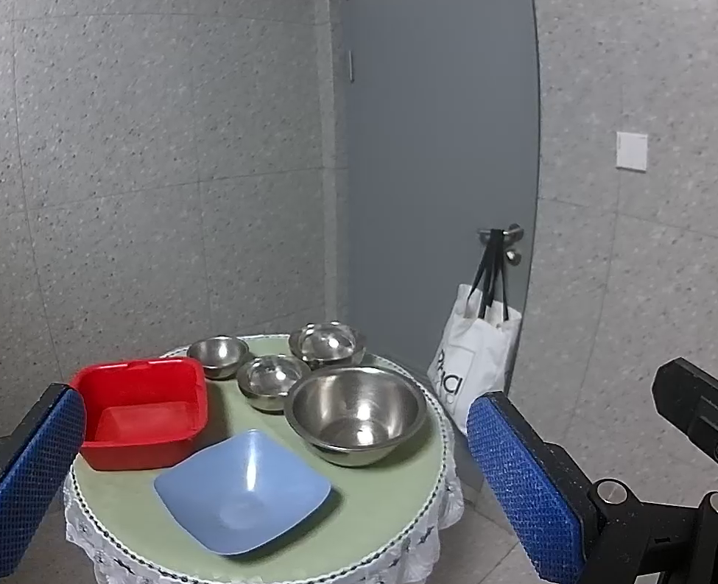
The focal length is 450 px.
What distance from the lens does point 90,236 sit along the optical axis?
137.9 centimetres

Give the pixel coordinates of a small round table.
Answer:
(369, 511)

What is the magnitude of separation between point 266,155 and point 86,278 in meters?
0.901

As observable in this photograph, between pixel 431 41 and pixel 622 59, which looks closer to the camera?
pixel 622 59

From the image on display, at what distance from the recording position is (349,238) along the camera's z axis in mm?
2199

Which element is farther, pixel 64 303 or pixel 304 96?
pixel 304 96

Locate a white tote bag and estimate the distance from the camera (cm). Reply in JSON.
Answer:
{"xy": [474, 361], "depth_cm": 181.4}

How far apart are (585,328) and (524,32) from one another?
1.043 m

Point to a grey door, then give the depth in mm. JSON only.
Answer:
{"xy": [434, 159], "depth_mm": 1784}

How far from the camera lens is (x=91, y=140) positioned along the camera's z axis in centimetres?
128.4

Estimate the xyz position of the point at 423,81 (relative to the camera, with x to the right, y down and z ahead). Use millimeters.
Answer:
(282, -827, 1705)

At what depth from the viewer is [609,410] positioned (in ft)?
4.919

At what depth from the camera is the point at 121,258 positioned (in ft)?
4.932

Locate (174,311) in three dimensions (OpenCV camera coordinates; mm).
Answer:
(-736, 86, 1758)

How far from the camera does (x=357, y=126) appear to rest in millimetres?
1980

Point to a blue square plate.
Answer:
[244, 488]

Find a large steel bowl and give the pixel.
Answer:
[358,412]

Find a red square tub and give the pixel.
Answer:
(144, 412)

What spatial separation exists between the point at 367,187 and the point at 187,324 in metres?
0.990

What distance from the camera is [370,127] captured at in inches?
76.39

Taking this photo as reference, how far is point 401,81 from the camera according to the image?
1762 mm

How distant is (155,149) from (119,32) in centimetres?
44.9
